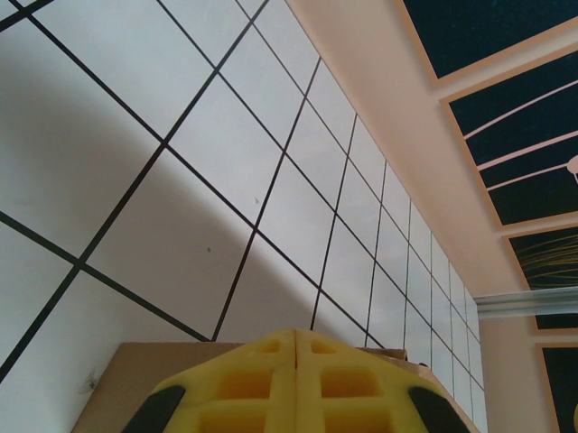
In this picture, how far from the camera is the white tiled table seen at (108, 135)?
Around 215 millimeters.
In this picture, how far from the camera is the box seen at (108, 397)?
Around 171 millimeters.
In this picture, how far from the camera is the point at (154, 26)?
Around 264 millimeters.
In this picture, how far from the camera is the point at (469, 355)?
Around 704 millimeters.
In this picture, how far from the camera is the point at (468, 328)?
Around 744 millimeters.
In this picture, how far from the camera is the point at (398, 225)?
Around 562 millimeters.
